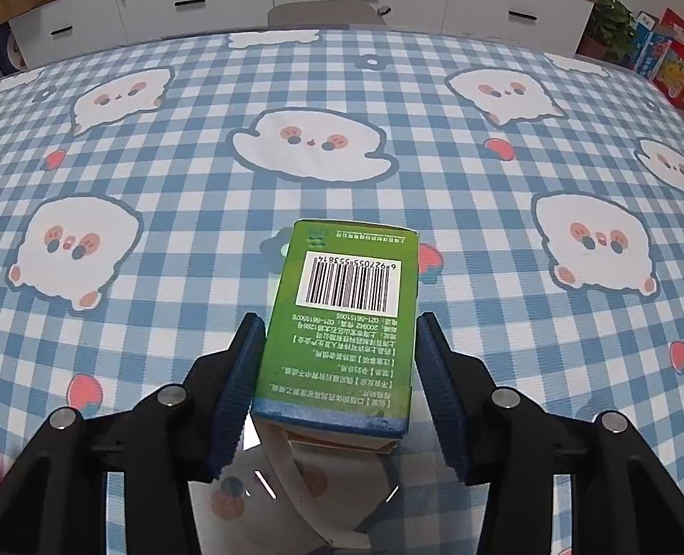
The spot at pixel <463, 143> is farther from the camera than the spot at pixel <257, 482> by 10.0 cm.
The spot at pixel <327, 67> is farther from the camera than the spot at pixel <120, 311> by 10.6 cm.
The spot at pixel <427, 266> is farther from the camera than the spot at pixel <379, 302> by 7.5 cm.
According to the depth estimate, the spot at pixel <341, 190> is 22.0 cm from the camera.
